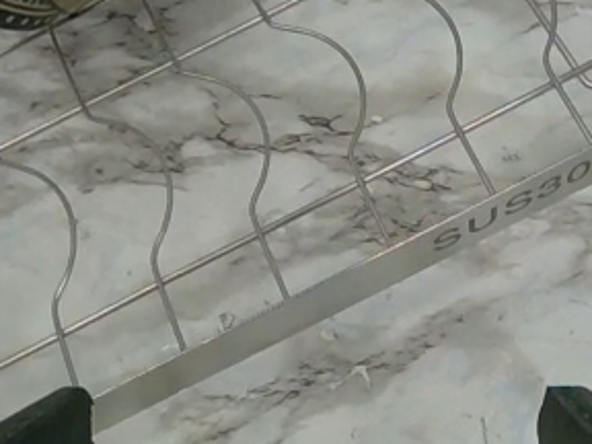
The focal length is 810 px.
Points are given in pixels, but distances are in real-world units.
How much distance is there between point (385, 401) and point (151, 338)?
9.7cm

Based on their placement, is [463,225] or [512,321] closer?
[463,225]

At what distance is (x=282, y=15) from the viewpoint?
371mm

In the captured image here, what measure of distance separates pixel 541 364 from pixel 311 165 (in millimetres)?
123

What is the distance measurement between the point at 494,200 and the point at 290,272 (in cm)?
10.8

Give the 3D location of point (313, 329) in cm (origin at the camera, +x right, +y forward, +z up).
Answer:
(0.7, 31.2, -4.2)

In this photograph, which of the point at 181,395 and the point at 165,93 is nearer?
the point at 181,395

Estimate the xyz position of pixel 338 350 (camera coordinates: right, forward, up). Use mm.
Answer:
(16, 306, -49)

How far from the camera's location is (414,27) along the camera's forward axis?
13.96 inches

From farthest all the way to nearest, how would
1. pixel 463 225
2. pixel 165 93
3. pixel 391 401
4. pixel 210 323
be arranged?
pixel 165 93 → pixel 210 323 → pixel 391 401 → pixel 463 225

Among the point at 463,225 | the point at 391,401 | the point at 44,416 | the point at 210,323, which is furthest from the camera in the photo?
the point at 210,323

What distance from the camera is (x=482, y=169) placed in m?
0.321

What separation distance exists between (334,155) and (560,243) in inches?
3.87

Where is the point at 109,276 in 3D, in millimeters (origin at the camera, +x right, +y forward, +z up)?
(-76, 338, -23)

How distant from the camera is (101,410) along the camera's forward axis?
0.250 metres

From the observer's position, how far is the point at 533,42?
0.340m

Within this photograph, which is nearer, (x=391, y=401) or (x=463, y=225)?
(x=463, y=225)

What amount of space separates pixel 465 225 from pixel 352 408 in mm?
92

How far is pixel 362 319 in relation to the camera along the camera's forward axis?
309 mm

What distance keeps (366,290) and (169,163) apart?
132 mm

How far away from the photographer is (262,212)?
33.5 cm

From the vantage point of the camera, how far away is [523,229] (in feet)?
1.017

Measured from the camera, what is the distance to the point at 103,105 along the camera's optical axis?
0.371 meters
